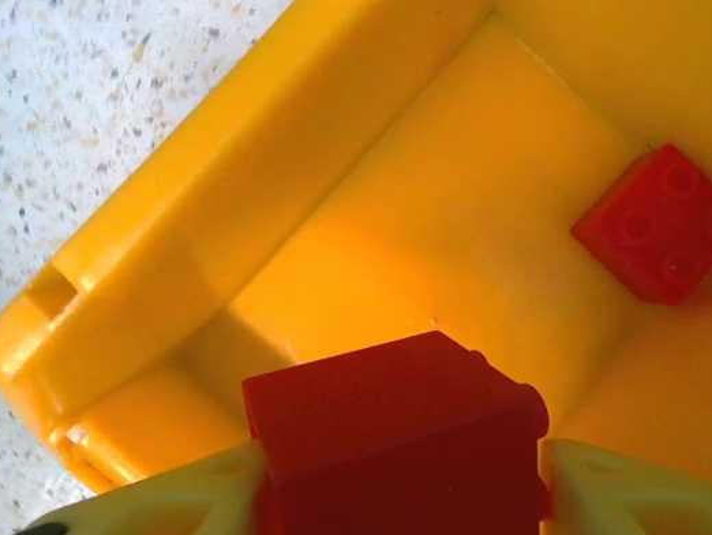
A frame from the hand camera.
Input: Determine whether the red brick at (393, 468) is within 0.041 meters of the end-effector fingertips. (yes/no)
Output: Yes
